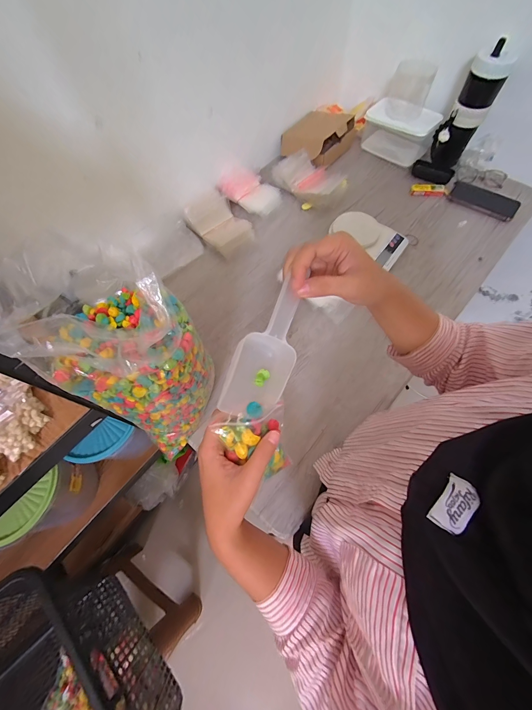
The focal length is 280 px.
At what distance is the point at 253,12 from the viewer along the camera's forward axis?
0.66 metres

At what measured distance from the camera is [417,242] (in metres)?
0.72

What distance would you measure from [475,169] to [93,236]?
101.5 cm

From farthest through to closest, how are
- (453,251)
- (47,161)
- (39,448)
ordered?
(453,251) > (47,161) > (39,448)

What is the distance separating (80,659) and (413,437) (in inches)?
21.79

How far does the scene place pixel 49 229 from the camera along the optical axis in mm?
591

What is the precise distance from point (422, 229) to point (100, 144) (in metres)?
0.75

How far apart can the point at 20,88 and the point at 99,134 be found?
116 mm

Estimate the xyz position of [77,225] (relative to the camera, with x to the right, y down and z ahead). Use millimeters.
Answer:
(-413, -283, 620)

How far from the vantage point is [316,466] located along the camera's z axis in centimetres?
48.4

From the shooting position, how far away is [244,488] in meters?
0.26

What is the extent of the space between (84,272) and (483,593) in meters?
0.80

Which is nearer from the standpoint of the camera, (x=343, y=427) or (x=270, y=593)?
(x=270, y=593)

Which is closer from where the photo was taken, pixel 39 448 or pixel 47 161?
pixel 39 448

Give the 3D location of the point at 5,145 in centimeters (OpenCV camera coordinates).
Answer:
(-46.0, -37.0, 50.0)

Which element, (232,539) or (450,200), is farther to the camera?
(450,200)

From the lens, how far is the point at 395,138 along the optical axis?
82.9cm

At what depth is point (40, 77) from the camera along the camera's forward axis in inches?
18.15

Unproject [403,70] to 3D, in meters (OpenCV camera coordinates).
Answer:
(0.353, -0.730, 0.726)

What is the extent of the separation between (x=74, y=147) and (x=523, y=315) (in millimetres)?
1451

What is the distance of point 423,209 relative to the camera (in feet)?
2.44

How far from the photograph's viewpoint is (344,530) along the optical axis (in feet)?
0.84

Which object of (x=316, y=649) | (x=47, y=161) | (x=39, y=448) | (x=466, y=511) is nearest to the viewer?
(x=466, y=511)
